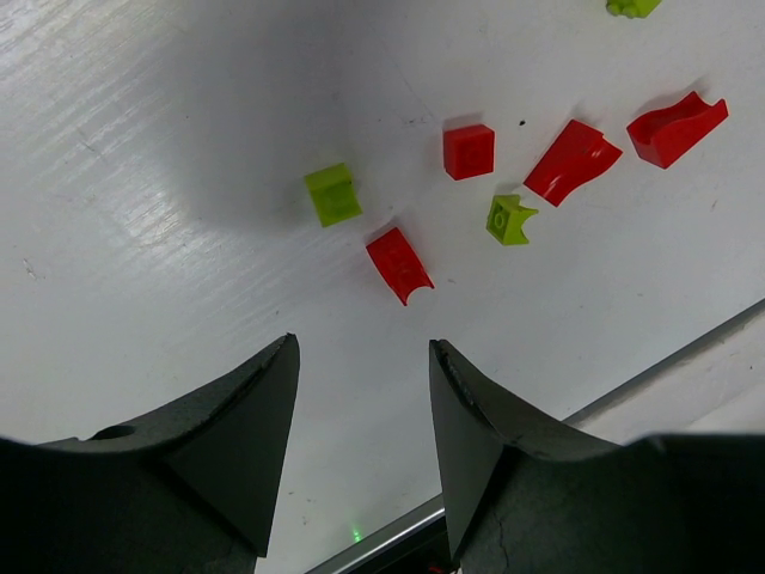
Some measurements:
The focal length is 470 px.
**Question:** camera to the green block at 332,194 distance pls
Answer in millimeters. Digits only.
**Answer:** 167

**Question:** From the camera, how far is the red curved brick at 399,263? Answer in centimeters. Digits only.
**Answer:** 19.0

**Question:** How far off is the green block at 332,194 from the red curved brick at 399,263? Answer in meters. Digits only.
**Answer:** 0.041

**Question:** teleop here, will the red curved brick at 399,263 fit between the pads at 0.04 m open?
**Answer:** Yes

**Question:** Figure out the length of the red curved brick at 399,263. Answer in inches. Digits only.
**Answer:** 1.1

